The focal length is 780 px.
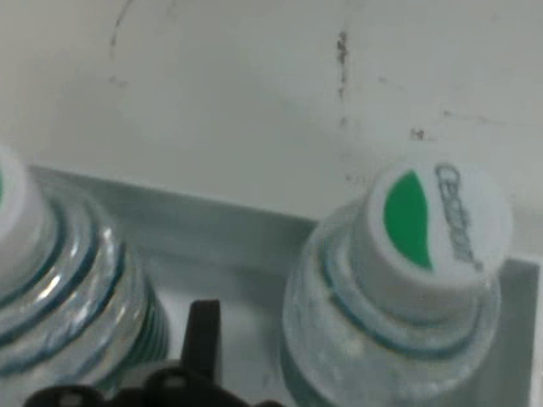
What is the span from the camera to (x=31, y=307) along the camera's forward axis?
0.190 m

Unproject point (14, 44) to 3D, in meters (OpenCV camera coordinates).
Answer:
(-0.132, -0.082, 0.402)

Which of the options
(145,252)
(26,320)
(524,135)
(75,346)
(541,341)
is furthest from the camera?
(524,135)

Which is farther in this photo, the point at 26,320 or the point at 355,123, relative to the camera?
the point at 355,123

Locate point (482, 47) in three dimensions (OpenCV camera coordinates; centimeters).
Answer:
(10.8, -8.0, 40.4)

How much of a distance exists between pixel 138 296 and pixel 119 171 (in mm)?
151

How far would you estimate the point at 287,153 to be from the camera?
1.245 feet

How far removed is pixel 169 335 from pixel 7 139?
0.456 feet

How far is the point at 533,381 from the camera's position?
0.269 metres

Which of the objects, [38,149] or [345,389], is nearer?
[345,389]

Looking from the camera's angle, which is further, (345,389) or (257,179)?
(257,179)

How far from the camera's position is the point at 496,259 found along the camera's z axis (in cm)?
16.2

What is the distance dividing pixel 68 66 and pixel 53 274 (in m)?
0.231

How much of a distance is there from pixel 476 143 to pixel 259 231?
13.6cm

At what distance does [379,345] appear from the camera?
7.68 inches

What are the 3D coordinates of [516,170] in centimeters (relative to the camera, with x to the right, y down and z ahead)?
(11.7, -1.6, 37.7)

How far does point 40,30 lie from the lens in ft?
1.329

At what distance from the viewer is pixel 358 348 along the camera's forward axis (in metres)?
0.200

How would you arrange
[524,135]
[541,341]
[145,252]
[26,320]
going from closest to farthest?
[26,320]
[541,341]
[145,252]
[524,135]

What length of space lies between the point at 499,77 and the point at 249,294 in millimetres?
170

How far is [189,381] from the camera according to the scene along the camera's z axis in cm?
13.1

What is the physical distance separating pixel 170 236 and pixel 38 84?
0.118 metres

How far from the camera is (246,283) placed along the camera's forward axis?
35.2cm
